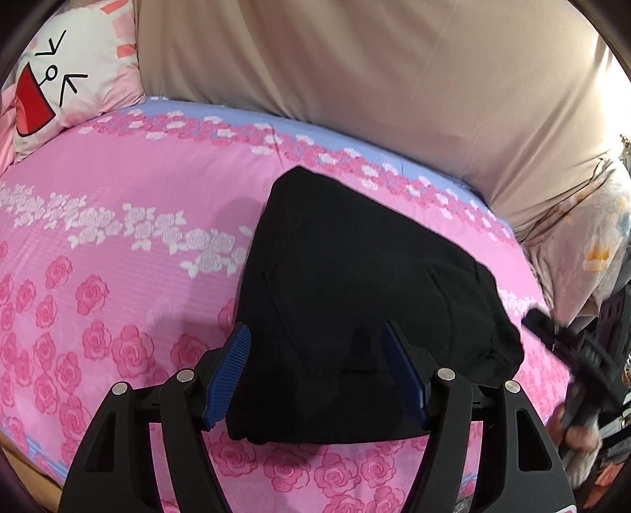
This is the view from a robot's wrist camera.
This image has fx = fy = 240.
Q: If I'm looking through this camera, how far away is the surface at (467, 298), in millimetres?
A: Maybe 190 millimetres.
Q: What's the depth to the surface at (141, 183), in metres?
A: Depth: 0.226 metres.
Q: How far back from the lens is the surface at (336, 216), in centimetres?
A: Looks like 18.9 centimetres.
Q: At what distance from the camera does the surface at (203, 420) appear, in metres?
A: I'd estimate 0.056 metres.
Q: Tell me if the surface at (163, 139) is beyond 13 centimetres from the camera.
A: yep
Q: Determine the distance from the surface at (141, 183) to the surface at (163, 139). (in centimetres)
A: Roughly 12.9 centimetres.
